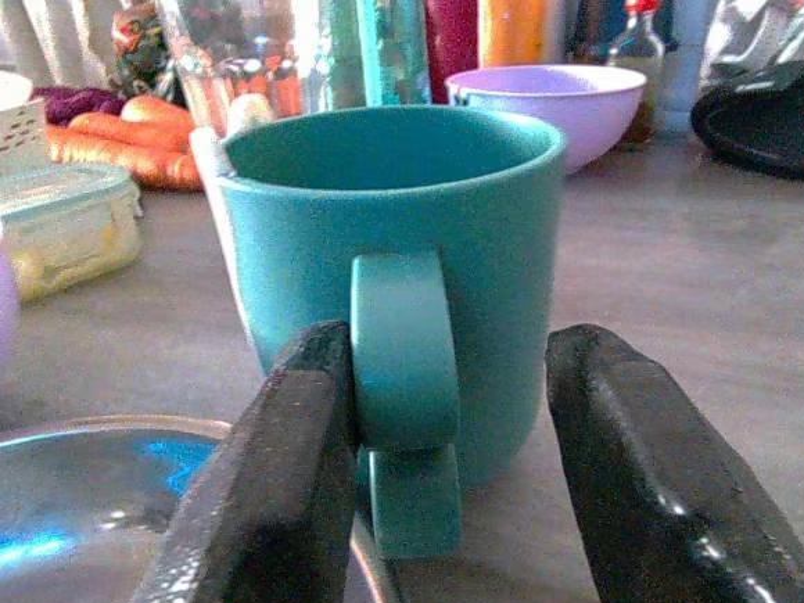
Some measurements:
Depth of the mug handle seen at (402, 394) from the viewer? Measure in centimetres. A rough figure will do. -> Approximately 9 centimetres.
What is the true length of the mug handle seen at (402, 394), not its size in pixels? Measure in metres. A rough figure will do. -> Approximately 0.06 metres.
